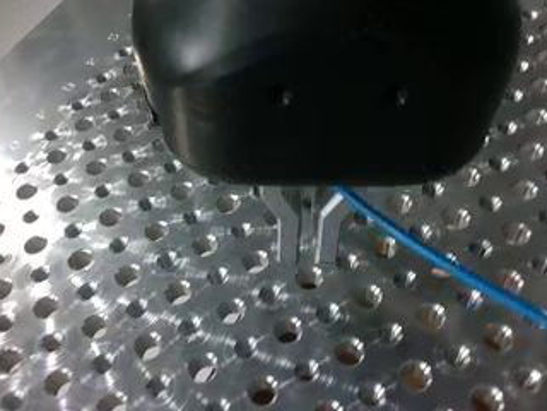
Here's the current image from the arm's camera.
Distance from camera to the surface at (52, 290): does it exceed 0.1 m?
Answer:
yes
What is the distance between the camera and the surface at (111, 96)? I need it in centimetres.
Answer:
About 24.3 cm.
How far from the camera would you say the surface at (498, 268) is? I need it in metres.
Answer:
I'd estimate 0.172 m.
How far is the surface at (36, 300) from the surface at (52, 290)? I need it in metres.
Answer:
I get 0.006 m.
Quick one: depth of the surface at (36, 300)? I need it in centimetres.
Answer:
Its depth is about 17.9 cm.
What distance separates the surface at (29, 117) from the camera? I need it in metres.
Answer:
It's 0.238 m away.
